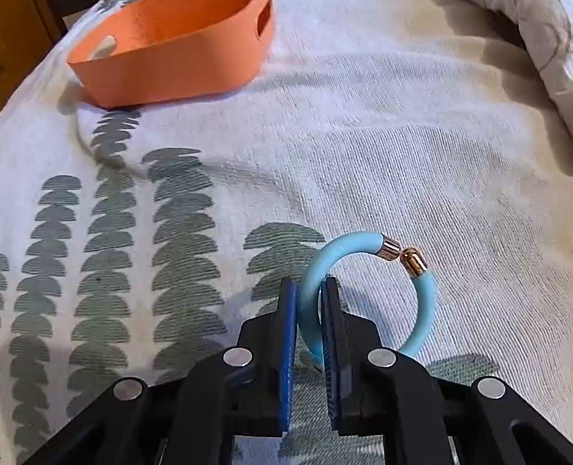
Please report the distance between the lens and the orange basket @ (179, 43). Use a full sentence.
The range from the camera to the orange basket @ (179, 43) is 23.1 centimeters.
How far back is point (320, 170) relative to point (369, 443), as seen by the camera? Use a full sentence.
From the viewpoint, point (320, 170) is farther than point (369, 443) by approximately 8.9 centimeters.
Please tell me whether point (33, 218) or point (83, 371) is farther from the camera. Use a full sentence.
In terms of distance to the camera, between point (33, 218) and point (83, 371) the larger belongs to point (33, 218).
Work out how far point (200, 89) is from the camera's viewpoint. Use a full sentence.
The z-distance from the camera to point (200, 89) is 27.7 centimeters.
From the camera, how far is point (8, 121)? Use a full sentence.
Judging by eye, point (8, 121) is 33.2 centimeters from the camera.
